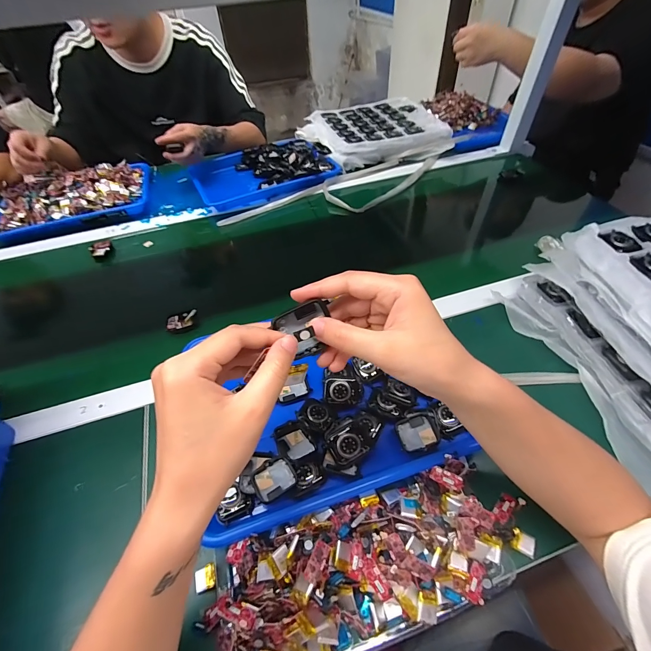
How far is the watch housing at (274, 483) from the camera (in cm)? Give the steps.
Edges: (255, 492), (292, 467)
True size ≈ 4.6 cm
Size in pixels = √((292 − 255)² + (492 − 467)²) = 45 px
Focal length ≈ 330 px
Depth = focal length × true size ÷ size in pixels = 330 × 4.6 ÷ 45 = 33.7 cm
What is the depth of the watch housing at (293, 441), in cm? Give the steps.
Edges: (287, 422), (305, 458)
True size ≈ 4.3 cm
Size in pixels = √((305 − 287)² + (458 − 422)²) = 40 px
Depth = focal length × true size ÷ size in pixels = 330 × 4.3 ÷ 40 = 35.5 cm
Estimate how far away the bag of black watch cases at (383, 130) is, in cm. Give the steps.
Edges: (298, 137), (434, 115)
True size ≈ 35.8 cm
Size in pixels = √((434 − 298)² + (137 − 115)²) = 138 px
Depth = focal length × true size ÷ size in pixels = 330 × 35.8 ÷ 138 = 85.6 cm
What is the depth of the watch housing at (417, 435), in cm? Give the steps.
Edges: (399, 440), (436, 424)
True size ≈ 4.3 cm
Size in pixels = √((436 − 399)² + (440 − 424)²) = 40 px
Depth = focal length × true size ÷ size in pixels = 330 × 4.3 ÷ 40 = 35.5 cm
